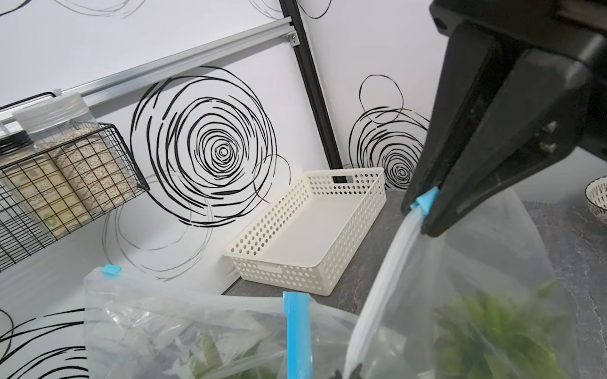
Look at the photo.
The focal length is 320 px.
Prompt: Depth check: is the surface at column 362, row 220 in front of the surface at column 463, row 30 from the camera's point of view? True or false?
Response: False.

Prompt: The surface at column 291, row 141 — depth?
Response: 34.3in.

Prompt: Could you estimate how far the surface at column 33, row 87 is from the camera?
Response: 20.1in.

